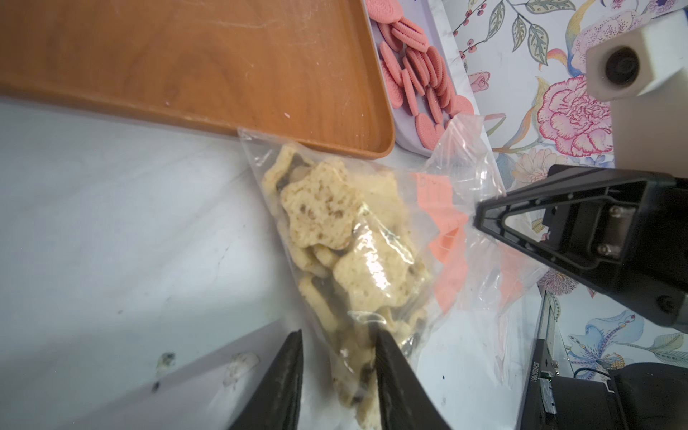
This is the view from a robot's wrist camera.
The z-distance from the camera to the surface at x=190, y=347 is 7.7 cm.
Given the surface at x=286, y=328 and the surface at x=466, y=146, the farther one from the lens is the surface at x=466, y=146.
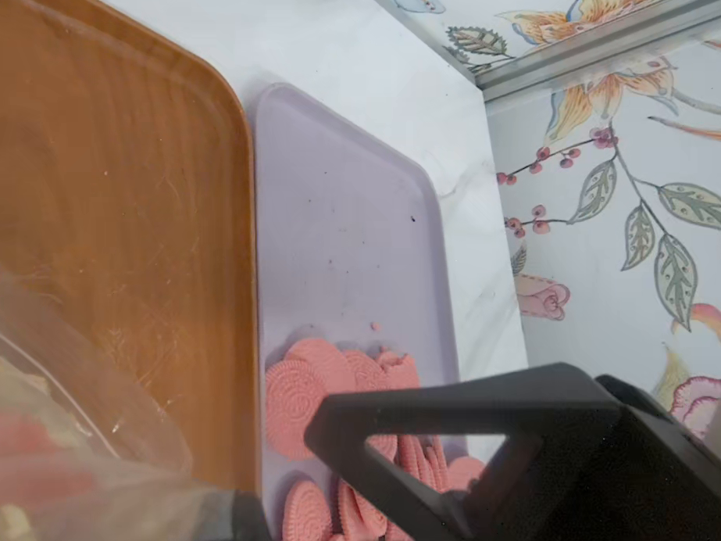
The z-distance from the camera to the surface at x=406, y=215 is 41.9 cm.
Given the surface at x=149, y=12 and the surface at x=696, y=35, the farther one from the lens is the surface at x=696, y=35.
